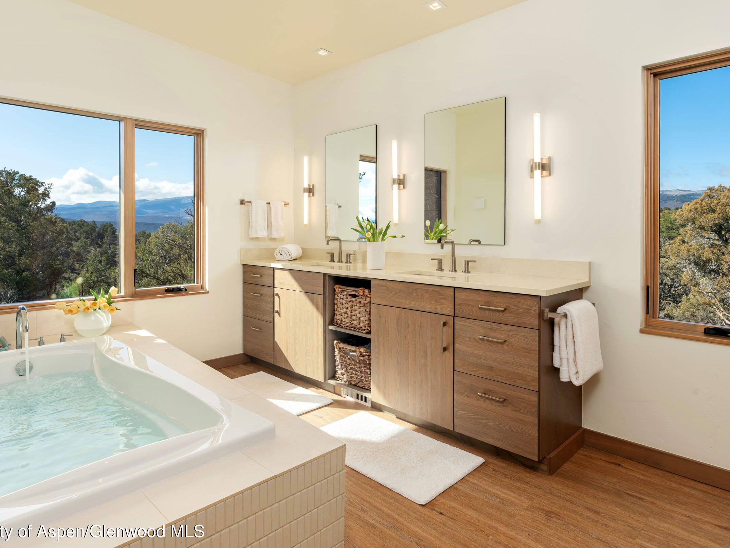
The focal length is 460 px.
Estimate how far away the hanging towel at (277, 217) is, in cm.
414.6
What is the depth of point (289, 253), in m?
4.051
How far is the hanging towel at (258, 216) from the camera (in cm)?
405.9
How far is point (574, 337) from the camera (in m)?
2.193
